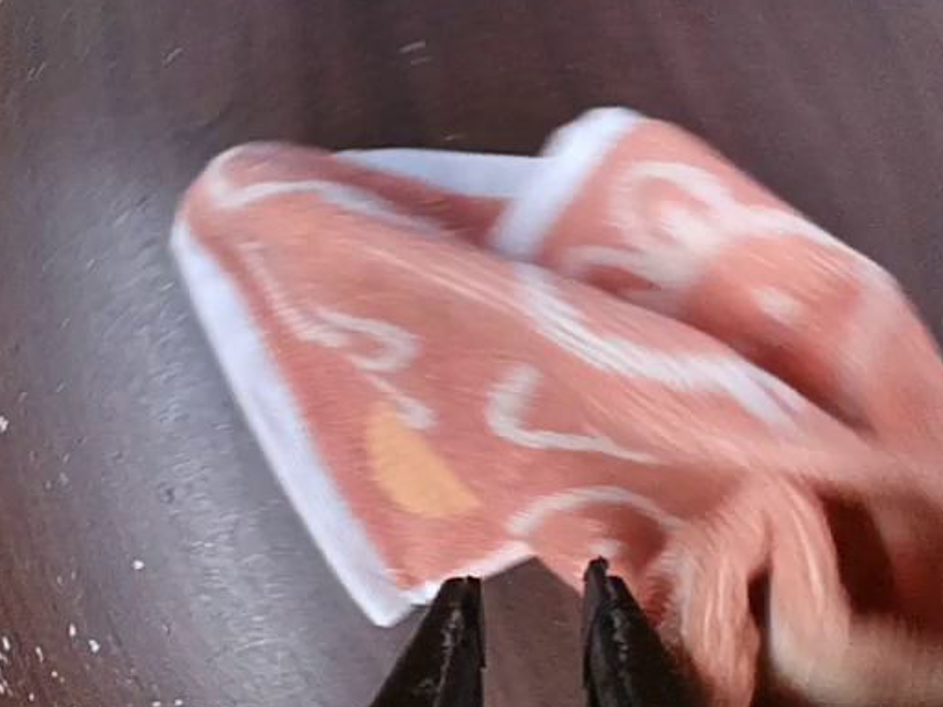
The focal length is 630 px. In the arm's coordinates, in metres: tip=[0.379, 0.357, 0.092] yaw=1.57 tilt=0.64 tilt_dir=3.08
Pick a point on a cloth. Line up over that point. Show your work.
Cloth: pixel (570, 356)
Spot straight below the gripper: (521, 536)
Error right in the image ≈ 0.007 m
Error up in the image ≈ 0.041 m
Image right, in the arm's axes = (cos(yaw), sin(yaw)) = (cos(1.57), sin(1.57)) = (0.001, 1.000)
Image up, in the arm's axes = (-sin(yaw), cos(yaw)) = (-1.000, 0.001)
Move = error right · image right + error up · image up = 0.007 · (0.001, 1.000) + 0.041 · (-1.000, 0.001) = (-0.041, 0.007) m
New position = tip + move = (0.379, 0.357) + (-0.041, 0.007) = (0.338, 0.364) m
Distance to move = √((-0.041)² + 0.007²) = 0.042 m
Already lined up (within 0.02 m)? 0.042 ≥ 0.02, so no
